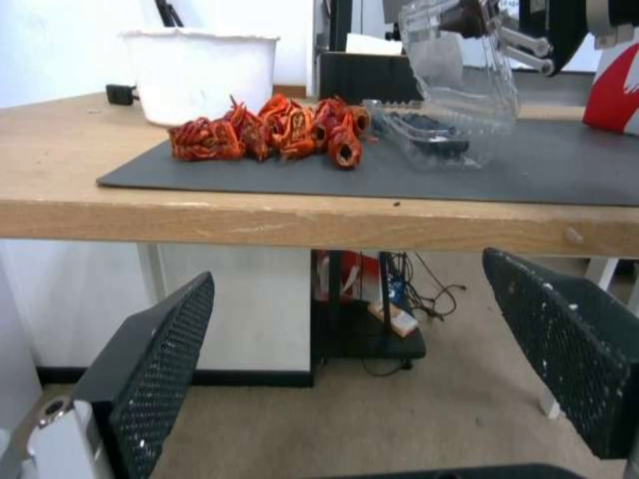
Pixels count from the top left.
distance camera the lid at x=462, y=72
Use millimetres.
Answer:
289
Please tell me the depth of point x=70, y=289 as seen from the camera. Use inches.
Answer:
42.7
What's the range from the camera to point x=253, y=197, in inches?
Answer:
9.6
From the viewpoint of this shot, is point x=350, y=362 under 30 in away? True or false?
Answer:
false
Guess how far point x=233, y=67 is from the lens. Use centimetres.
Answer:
42.1
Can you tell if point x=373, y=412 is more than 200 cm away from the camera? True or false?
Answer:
false
